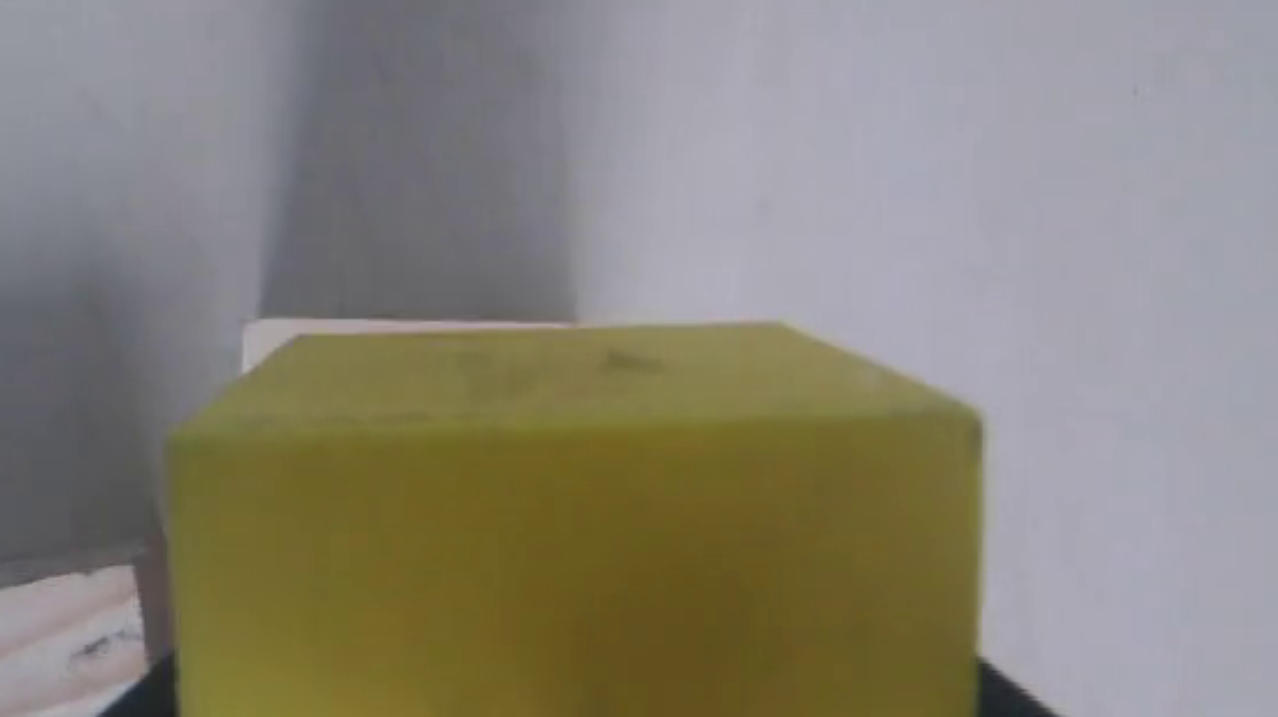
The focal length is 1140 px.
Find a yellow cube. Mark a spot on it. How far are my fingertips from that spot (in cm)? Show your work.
Where the fingertips would meet: at (565, 698), depth ~ 12.0 cm
Yellow cube: at (578, 629), depth ~ 7.9 cm
Forward = object depth - fingertip depth = 7.9 - 12.0 = -4.1 cm
Right of the fingertips ~ 0.0 cm
Down from the fingertips ~ -1.6 cm
Straight-line distance = sqrt(forward**2 + right**2 + down**2) = sqrt((-4.1)**2 + 0.0**2 + (-1.6)**2) = 4.4 cm
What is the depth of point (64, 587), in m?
0.208
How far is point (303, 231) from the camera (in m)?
0.269
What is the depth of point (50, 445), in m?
0.255
